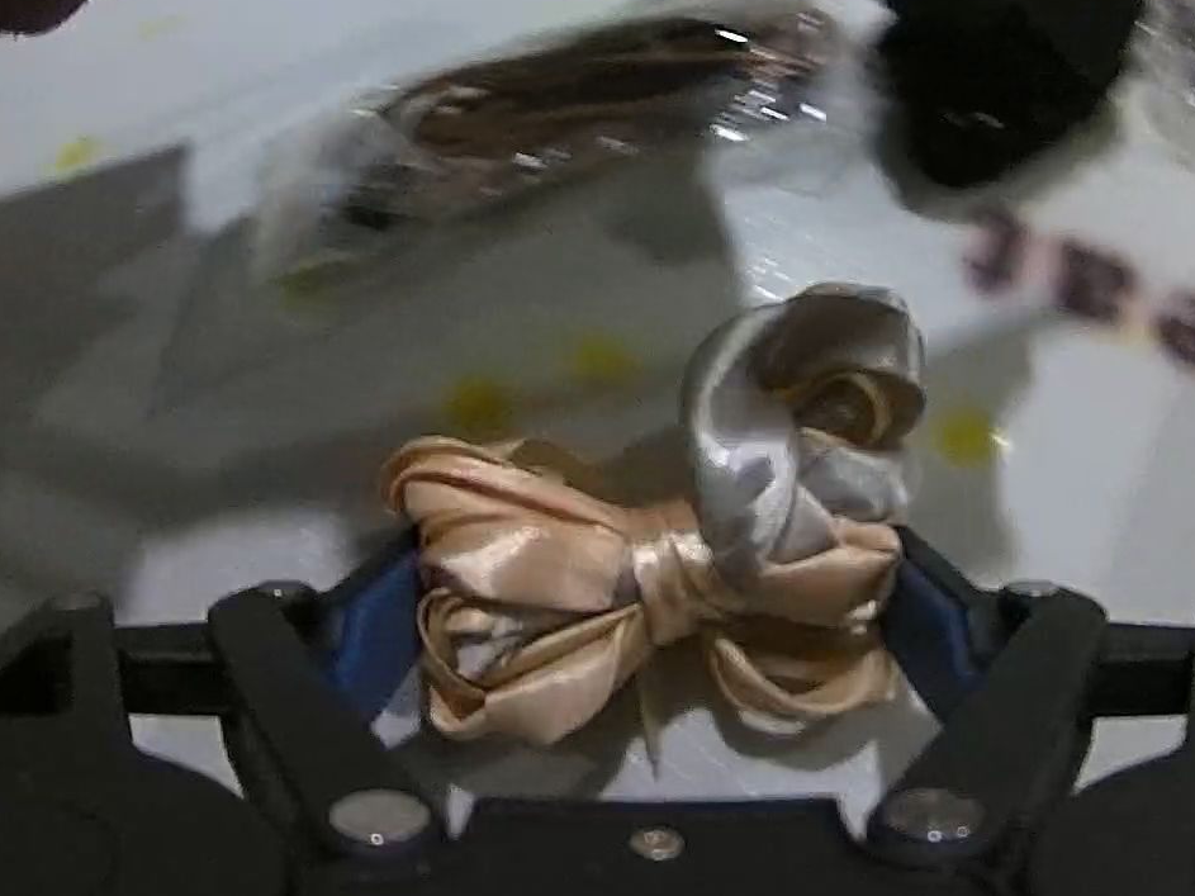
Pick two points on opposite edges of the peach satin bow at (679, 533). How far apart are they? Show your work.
Real size ~ 6.8 cm
Edge pixels: (427, 585), (906, 488)
Size in pixels = sqrt((906 - 427)**2 + (585 - 488)**2) = 489 px
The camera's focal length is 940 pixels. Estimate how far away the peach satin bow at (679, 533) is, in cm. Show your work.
Distance = focal length * real size / size in pixels = 940 * 6.8 / 489 = 13.1 cm
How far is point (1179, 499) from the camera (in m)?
0.17
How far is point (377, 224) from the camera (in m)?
0.21
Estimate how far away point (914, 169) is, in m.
0.21
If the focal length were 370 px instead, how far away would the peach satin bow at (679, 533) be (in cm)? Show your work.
Distance = focal length * real size / size in pixels = 370 * 6.8 / 489 = 5.1 cm
